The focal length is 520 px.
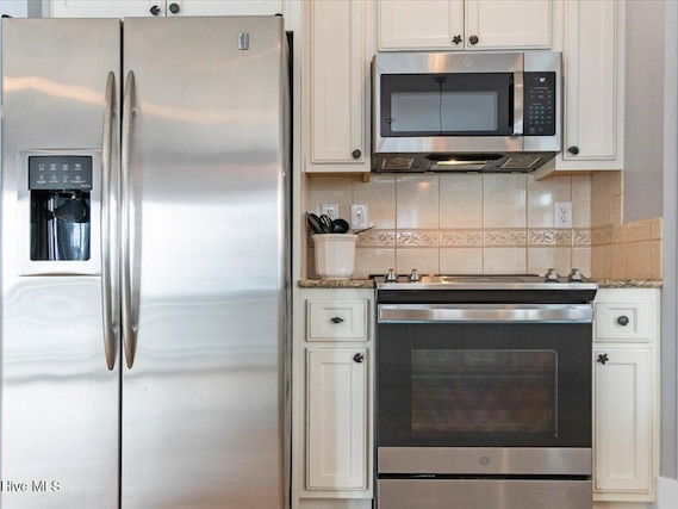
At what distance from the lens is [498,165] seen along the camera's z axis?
7.52ft

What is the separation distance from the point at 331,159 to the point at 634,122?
1.17 meters

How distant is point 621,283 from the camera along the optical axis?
1.84 metres

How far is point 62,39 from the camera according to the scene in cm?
161

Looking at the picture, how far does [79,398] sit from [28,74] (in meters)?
1.01

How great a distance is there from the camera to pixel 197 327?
160cm

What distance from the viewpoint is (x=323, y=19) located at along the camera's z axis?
2.11m

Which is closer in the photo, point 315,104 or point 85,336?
point 85,336

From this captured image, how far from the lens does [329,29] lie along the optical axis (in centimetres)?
211

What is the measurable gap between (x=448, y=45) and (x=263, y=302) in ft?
4.22

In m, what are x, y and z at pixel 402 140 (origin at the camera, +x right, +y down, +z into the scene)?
(0.24, -0.44, 2.02)

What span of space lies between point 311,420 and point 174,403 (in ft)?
1.66

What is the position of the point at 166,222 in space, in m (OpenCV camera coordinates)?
(-0.53, -0.10, 1.59)

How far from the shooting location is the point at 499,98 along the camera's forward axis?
2002 millimetres

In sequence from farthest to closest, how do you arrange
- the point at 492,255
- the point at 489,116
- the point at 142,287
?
the point at 492,255 > the point at 489,116 > the point at 142,287

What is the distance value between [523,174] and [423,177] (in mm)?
461

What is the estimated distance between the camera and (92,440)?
5.28 feet

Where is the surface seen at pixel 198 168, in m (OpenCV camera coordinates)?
(-0.43, -0.26, 1.59)

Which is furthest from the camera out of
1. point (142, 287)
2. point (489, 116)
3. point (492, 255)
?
point (492, 255)

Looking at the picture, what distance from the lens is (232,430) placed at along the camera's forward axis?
1.61m

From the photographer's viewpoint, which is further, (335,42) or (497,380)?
(335,42)

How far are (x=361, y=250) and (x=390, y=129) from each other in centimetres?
63

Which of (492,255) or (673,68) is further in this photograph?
(492,255)
